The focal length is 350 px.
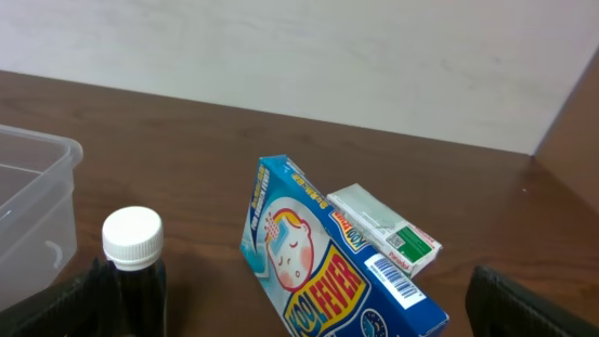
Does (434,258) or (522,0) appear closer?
(434,258)

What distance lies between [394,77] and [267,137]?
24.4 cm

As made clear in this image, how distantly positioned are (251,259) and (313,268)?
0.291 ft

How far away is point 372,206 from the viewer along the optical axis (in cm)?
38.2

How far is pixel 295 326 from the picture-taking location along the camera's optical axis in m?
0.260

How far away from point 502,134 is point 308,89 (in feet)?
1.252

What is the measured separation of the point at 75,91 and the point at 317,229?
0.504 metres

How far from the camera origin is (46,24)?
0.519m

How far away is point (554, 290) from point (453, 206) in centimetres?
14.2

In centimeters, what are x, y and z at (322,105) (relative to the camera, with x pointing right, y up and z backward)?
(4.0, 11.0, -61.7)

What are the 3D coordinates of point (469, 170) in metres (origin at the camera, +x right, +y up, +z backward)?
(0.280, -0.003, -0.582)

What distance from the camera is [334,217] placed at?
0.231 meters

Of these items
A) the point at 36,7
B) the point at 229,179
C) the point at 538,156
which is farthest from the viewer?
the point at 538,156

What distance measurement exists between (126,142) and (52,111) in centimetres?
13.1

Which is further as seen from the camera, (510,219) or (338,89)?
(338,89)

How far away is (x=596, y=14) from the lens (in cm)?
56.2

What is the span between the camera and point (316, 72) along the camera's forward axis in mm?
584

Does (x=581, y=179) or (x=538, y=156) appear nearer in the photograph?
(x=581, y=179)

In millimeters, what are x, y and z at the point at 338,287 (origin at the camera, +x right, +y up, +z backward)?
(24, -74, -221)

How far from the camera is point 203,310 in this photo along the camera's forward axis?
0.270 metres

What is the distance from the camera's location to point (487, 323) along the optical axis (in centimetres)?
8.7

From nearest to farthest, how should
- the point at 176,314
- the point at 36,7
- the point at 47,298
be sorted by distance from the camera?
the point at 47,298 → the point at 176,314 → the point at 36,7

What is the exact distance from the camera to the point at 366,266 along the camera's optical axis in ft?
0.670
